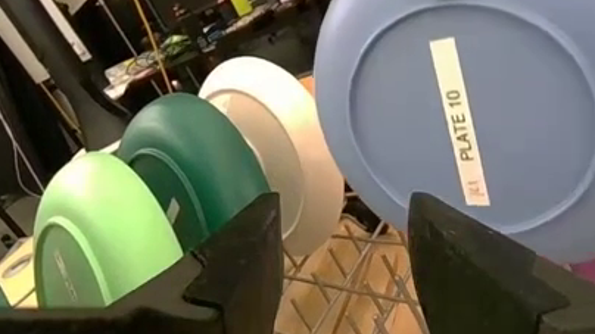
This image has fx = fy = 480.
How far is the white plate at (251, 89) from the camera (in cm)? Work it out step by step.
Physical span ≈ 19.8 cm
Opposite edges: (235, 59), (332, 233)
Span in pixels = √((332 − 235)² + (233 − 59)²) = 199 px
Depth = focal length × physical span ÷ span in pixels = 480 × 19.8 ÷ 199 = 47.8 cm
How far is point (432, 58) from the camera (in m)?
0.234
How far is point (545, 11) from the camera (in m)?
0.195
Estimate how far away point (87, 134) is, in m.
1.977
